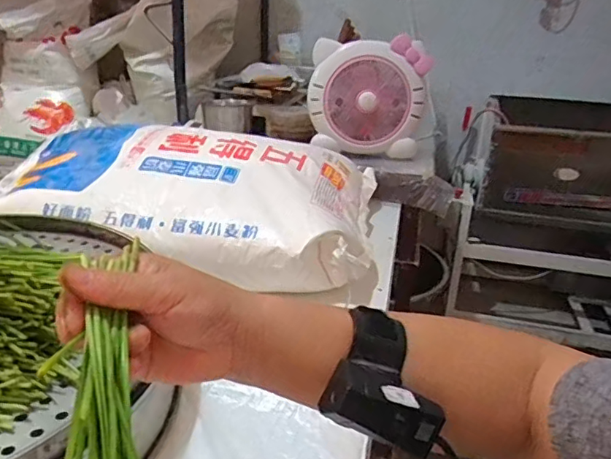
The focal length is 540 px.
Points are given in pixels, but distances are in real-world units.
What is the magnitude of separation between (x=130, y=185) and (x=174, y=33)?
0.859 m

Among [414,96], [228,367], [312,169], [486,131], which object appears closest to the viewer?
[228,367]

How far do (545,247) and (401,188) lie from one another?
1183 millimetres

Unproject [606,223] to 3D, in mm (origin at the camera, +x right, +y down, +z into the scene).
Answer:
(1078, -22, 1960)

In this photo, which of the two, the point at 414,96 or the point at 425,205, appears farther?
the point at 414,96

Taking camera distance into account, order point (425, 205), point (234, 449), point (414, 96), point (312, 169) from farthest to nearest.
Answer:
point (414, 96) → point (425, 205) → point (312, 169) → point (234, 449)

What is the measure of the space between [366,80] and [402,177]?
0.836 ft

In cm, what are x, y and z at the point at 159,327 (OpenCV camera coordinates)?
(-8.4, 5.6, 30.8)

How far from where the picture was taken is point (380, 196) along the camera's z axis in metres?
1.194

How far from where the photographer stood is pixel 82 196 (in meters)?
0.816

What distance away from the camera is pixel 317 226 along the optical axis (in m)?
0.757

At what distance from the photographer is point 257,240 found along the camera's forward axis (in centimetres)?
75.9

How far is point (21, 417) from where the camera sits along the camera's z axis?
1.420ft

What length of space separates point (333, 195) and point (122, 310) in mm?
602

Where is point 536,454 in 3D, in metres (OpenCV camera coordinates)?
(0.145, 0.142, 0.344)

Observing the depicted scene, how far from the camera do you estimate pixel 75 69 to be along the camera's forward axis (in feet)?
6.388

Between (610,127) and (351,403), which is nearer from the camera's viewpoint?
(351,403)

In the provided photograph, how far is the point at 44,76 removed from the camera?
1.948 meters

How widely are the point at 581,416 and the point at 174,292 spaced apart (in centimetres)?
23.6

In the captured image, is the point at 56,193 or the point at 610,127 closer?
the point at 56,193

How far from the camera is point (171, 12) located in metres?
1.530

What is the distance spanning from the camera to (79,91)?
77.99 inches

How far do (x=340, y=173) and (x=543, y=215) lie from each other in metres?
1.293
